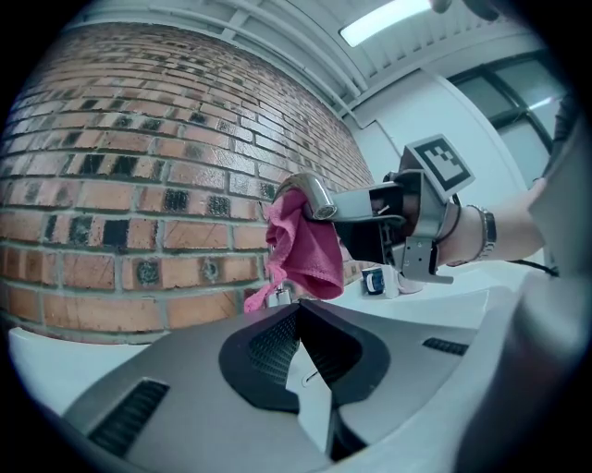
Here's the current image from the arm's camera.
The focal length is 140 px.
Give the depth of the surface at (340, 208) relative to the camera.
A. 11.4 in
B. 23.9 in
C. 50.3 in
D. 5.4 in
D. 5.4 in
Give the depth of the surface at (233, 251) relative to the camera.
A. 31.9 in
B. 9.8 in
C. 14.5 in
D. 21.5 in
B. 9.8 in
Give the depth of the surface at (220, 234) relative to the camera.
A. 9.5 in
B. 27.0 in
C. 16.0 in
A. 9.5 in
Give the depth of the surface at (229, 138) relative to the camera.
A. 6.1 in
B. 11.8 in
B. 11.8 in
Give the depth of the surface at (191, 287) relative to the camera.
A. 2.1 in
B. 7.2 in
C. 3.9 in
B. 7.2 in
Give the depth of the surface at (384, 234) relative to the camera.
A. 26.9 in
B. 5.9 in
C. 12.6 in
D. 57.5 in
B. 5.9 in
